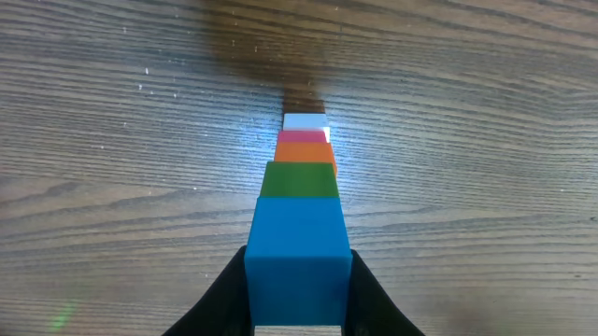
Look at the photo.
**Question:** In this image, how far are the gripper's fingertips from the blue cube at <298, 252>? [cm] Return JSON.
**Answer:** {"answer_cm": 2.7}

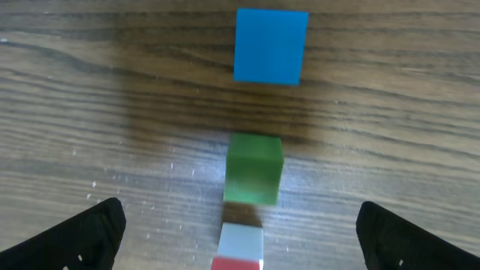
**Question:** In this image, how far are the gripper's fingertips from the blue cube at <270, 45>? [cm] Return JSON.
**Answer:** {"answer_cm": 6.6}

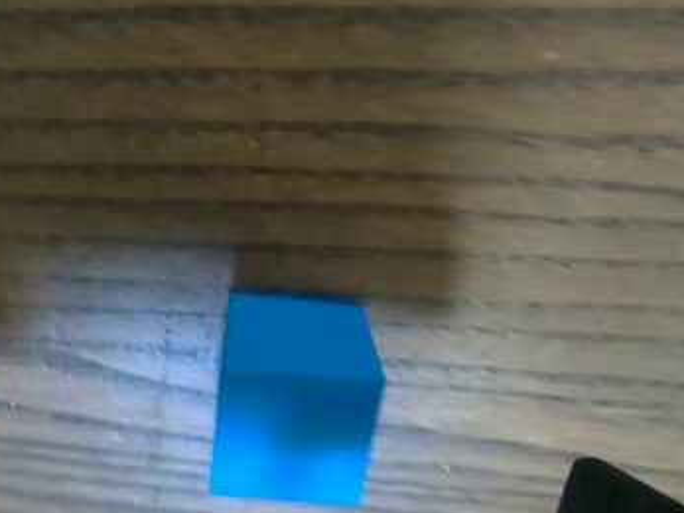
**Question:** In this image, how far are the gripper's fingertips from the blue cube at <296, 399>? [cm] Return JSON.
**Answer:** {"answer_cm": 1.5}

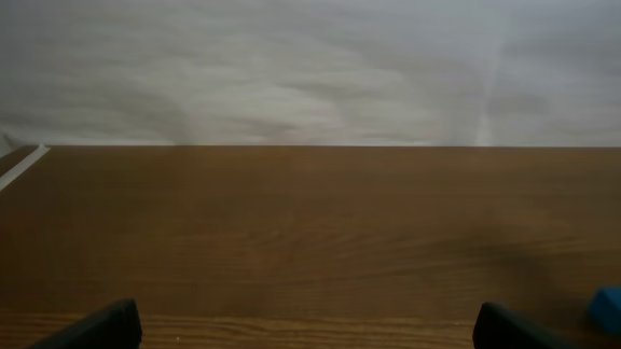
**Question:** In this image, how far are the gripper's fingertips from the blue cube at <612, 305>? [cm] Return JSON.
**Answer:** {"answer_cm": 31.9}

